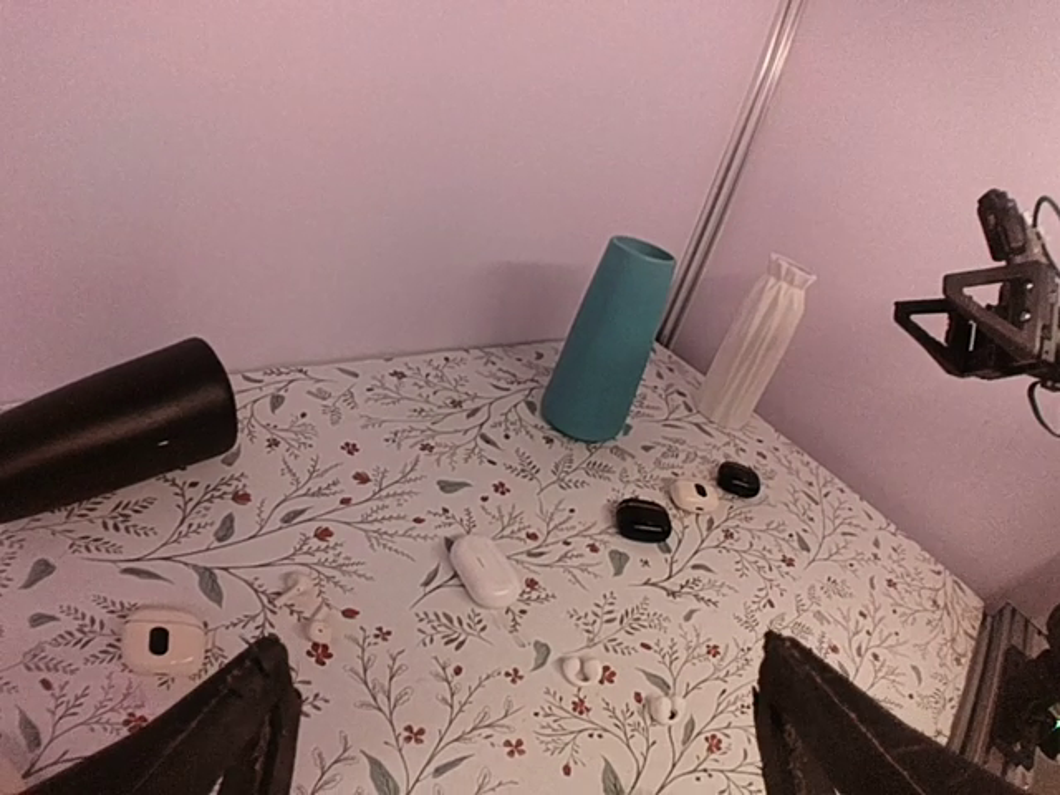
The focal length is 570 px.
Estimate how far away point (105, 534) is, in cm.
32.2
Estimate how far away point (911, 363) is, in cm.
67.0
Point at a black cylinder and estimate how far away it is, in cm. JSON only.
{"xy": [153, 414], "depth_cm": 34.3}
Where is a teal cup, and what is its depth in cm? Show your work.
Position in the image: (598, 373)
Edges: (574, 326), (649, 355)
Apparent size = √((649 − 574)² + (355 − 326)²) = 80 px
Physical size ≈ 8.4 cm
Distance from the camera = focal length × physical size / apparent size = 570 × 8.4 / 80 = 59.9 cm
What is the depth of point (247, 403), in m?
0.50
